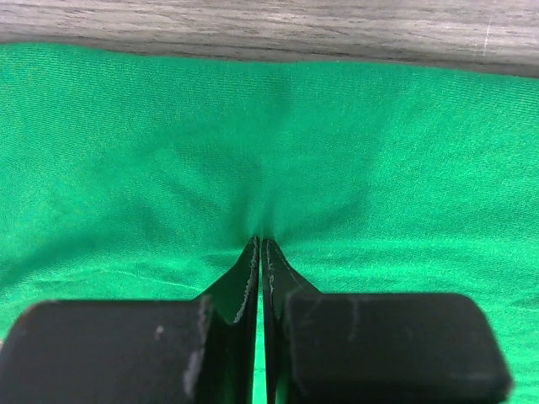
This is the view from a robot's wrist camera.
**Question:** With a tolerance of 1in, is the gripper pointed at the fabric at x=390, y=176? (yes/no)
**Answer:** no

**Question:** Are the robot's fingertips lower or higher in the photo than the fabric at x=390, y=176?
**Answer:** lower

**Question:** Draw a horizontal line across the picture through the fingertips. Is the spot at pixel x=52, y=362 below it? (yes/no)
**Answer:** yes

